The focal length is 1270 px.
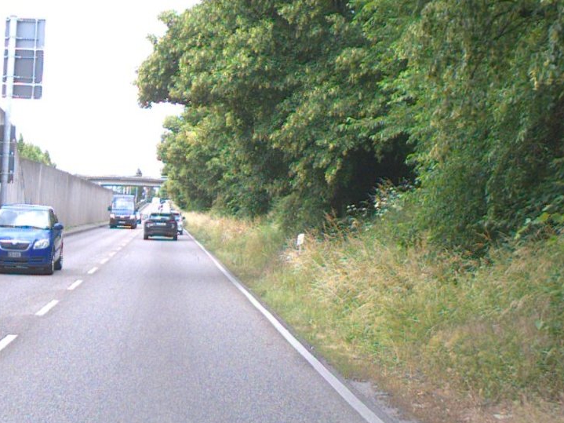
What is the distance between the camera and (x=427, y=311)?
46.3 ft

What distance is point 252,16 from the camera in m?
30.2

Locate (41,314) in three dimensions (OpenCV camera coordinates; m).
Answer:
(-3.60, 1.47, 18.79)

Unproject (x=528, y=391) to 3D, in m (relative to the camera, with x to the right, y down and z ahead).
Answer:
(2.00, 1.40, 10.58)

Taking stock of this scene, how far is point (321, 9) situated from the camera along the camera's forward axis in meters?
28.2

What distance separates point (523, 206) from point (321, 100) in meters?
10.6

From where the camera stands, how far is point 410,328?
47.1 feet

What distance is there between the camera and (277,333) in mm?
17051

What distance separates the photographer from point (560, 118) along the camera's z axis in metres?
18.2

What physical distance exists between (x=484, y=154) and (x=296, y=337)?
3.60 m

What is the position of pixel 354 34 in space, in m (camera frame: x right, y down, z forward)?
(1.61, -3.75, 28.41)

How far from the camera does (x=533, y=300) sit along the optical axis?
12144 mm

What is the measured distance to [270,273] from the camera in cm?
3121

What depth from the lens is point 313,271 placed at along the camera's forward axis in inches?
893

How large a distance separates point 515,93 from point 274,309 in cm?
645

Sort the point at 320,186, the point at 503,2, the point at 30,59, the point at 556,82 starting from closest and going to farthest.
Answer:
the point at 556,82 < the point at 503,2 < the point at 320,186 < the point at 30,59

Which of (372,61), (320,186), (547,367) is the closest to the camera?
(547,367)

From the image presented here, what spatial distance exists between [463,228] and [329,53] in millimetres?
11521

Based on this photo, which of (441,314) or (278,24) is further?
(278,24)

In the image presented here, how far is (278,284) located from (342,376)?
1418 centimetres

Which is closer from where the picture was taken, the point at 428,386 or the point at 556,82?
the point at 556,82

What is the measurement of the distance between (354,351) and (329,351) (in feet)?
0.96
